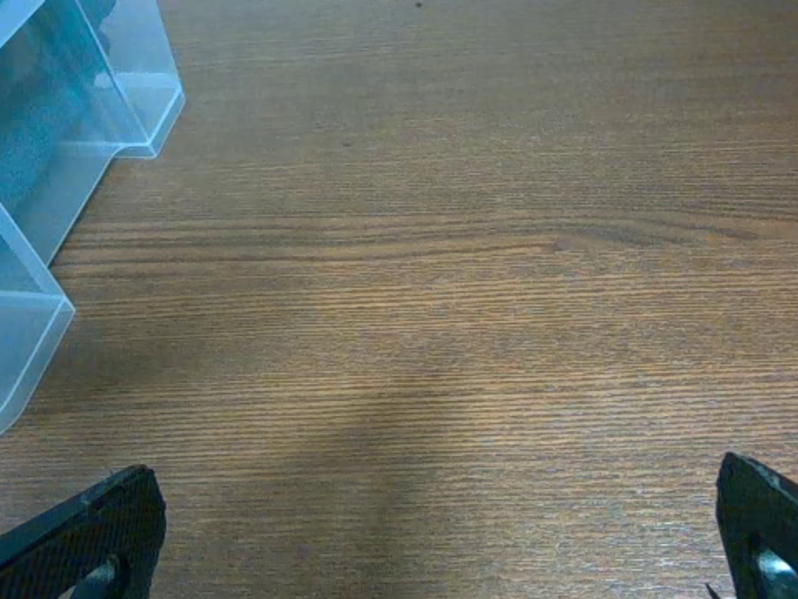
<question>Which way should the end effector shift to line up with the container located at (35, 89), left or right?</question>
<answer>Left, no doubt.</answer>
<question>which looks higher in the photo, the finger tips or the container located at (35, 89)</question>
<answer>The container located at (35, 89) is higher in the photo.</answer>
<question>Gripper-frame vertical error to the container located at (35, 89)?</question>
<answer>Shift 0.056 m up to line up.</answer>
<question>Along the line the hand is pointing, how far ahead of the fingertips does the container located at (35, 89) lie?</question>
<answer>0.194 m more.</answer>
